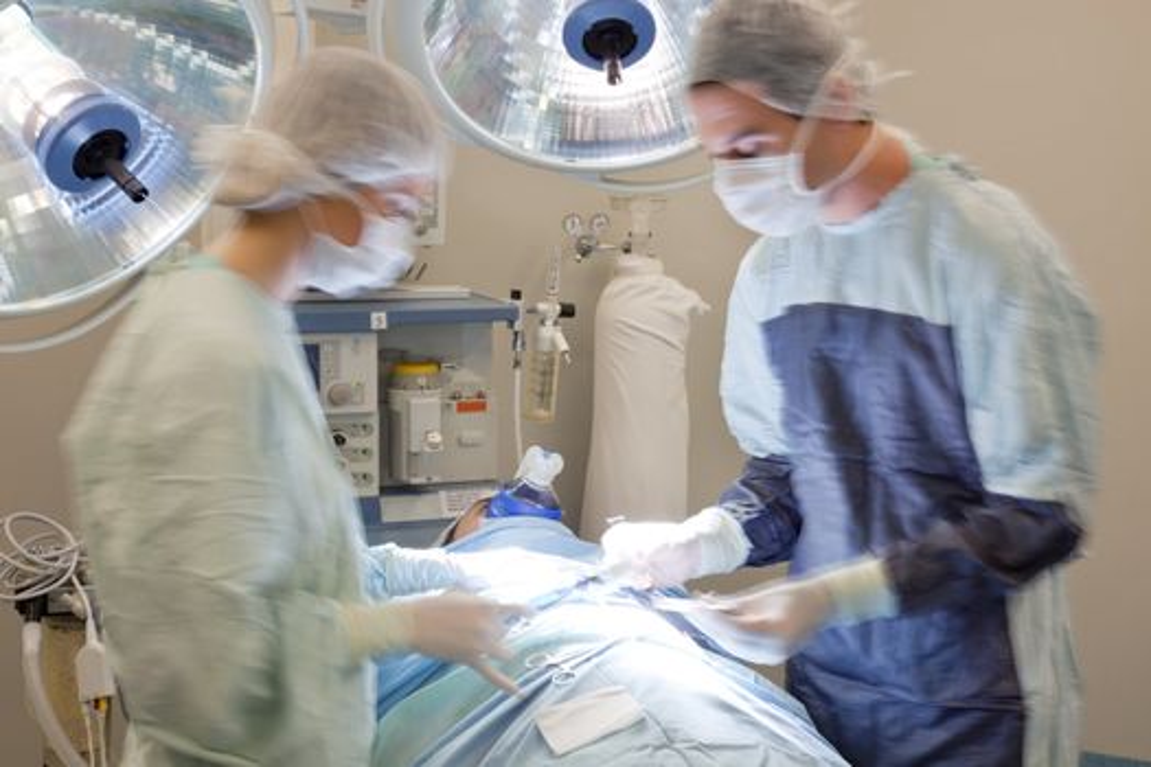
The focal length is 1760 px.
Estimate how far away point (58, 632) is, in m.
3.388
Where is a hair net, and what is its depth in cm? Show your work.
Pixel: (325, 134)
Opposite edges: (204, 163), (428, 106)
Size in pixels = sqrt((428 - 204)^2 + (163 - 106)^2) = 231 px
Real size ≈ 29.1 cm
Distance from the camera = focal length * real size / size in pixels = 1760 * 29.1 / 231 = 221.7 cm
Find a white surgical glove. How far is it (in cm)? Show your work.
Pixel: (803, 610)
Opposite edges: (722, 632), (889, 584)
Size in pixels = sqrt((889 - 722)^2 + (632 - 584)^2) = 174 px
Real size ≈ 22.9 cm
Distance from the camera = focal length * real size / size in pixels = 1760 * 22.9 / 174 = 231.6 cm
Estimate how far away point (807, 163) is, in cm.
236.5
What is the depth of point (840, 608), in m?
2.313
